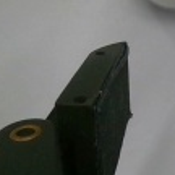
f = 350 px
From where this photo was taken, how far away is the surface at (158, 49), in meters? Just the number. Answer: 0.206
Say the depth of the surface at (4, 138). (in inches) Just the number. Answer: 3.0
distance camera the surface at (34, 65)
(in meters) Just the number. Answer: 0.200
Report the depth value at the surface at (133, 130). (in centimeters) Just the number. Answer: 18.5
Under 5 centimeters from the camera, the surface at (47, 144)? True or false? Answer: false
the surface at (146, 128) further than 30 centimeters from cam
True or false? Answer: false
